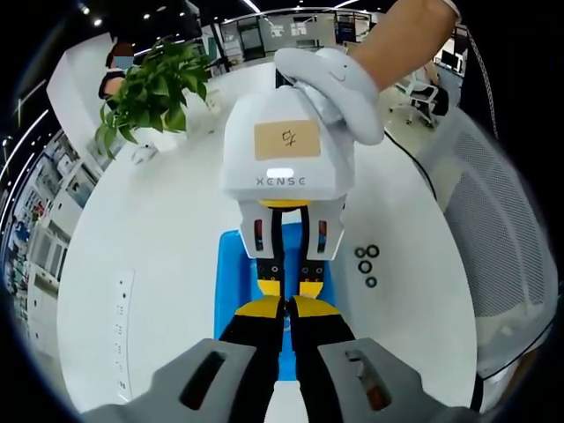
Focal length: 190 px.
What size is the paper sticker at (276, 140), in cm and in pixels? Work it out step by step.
Physical size ≈ 2.5 cm
Endpoints: (254, 142), (318, 137)
Size in the image = √((318 − 254)² + (142 − 137)²) = 64 px
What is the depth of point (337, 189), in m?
0.074
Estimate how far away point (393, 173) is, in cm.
30.2
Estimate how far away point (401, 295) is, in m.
0.185
